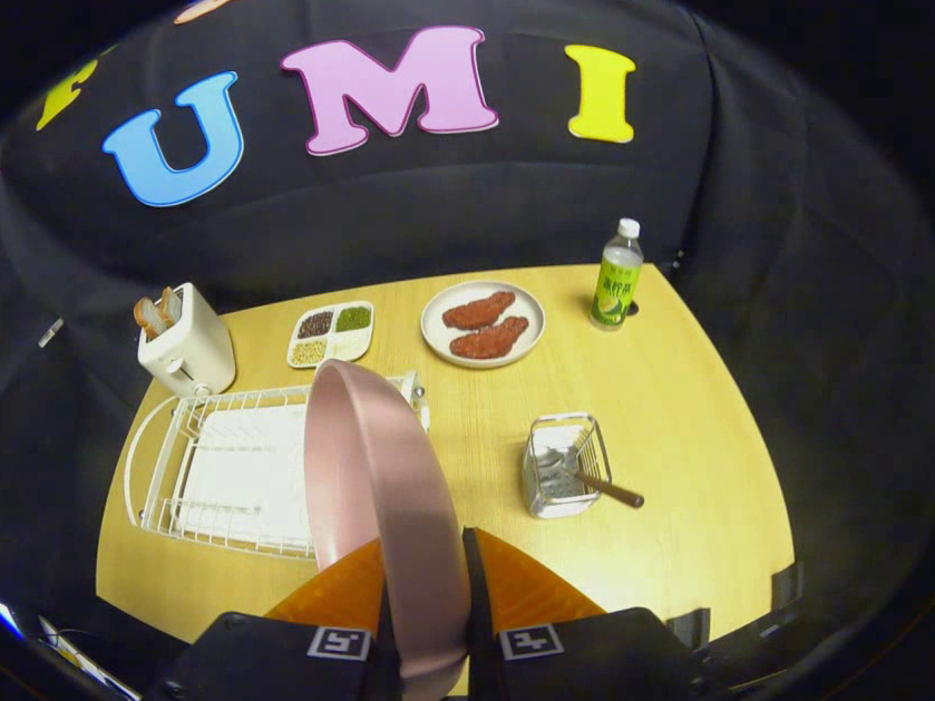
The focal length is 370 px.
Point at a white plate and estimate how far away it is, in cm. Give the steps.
Location: (471, 291)
Opposite edges: (420, 324), (544, 324)
Span in the image = 544 - 420 = 124 px
True span ≈ 20.4 cm
Distance from the camera = focal length * true span / span in the image = 370 * 20.4 / 124 = 60.9 cm
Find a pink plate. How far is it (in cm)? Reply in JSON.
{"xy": [372, 436], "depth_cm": 10.5}
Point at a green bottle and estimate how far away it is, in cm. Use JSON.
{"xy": [621, 265], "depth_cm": 44.5}
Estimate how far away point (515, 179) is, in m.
0.61
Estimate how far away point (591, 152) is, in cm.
55.0
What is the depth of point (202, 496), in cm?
44.2
